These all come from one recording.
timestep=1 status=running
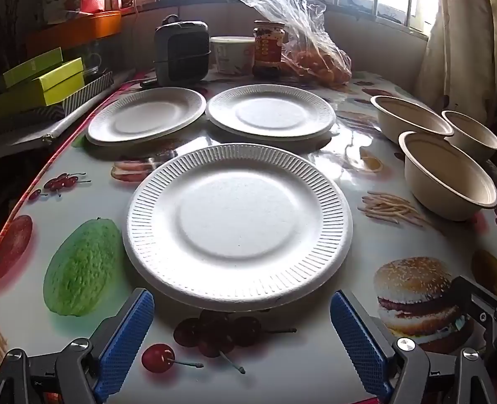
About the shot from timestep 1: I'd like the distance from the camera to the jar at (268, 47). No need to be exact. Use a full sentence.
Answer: The camera is separated from the jar at (268, 47) by 47 cm.
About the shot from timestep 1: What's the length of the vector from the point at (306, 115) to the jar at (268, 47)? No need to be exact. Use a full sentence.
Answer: The 3D distance between the point at (306, 115) and the jar at (268, 47) comes to 24 cm.
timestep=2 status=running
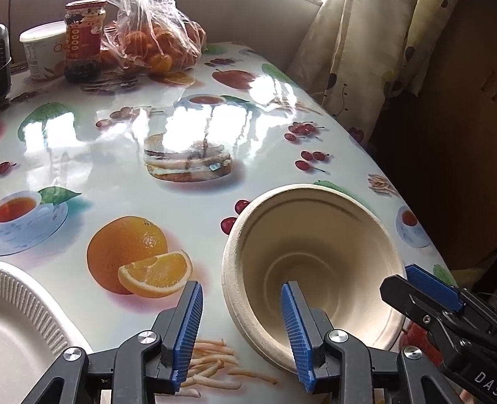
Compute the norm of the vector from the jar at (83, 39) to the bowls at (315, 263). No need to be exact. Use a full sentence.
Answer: The real-world distance between the jar at (83, 39) and the bowls at (315, 263) is approximately 42 cm.
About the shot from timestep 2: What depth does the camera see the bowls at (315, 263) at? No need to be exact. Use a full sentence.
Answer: From where the picture was taken, the bowls at (315, 263) is about 19 cm away.
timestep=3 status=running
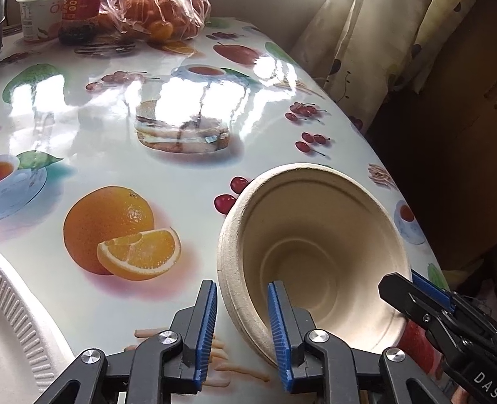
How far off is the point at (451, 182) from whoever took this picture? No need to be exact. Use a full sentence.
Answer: The point at (451, 182) is at a depth of 72 cm.
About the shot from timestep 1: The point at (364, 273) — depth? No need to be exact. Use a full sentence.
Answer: The distance from the camera to the point at (364, 273) is 16 cm.
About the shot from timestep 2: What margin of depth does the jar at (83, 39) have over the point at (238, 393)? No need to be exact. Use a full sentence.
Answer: The depth of the jar at (83, 39) exceeds that of the point at (238, 393) by 13 cm.
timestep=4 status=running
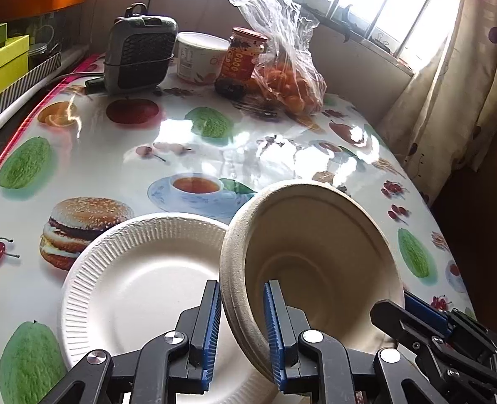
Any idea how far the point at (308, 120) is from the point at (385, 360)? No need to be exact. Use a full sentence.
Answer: A straight line from the point at (308, 120) to the point at (385, 360) would be 52 cm long.
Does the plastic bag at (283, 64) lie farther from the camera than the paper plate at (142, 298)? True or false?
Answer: true
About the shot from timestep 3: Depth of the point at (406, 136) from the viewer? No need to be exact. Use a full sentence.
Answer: Measured from the camera, the point at (406, 136) is 83 cm away.
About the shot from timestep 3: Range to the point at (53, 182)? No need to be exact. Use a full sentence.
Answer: From the lens, the point at (53, 182) is about 15 cm away.
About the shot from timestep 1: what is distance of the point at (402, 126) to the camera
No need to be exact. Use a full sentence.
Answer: The point at (402, 126) sits 27 cm from the camera.
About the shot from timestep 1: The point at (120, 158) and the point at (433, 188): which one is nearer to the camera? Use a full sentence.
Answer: For the point at (120, 158) versus the point at (433, 188), closer to the camera is the point at (433, 188).
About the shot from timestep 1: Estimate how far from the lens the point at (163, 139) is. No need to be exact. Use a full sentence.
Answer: The estimated depth of the point at (163, 139) from the camera is 29 cm.
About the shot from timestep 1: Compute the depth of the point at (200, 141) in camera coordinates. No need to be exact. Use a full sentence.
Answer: The camera sees the point at (200, 141) at a depth of 29 cm.
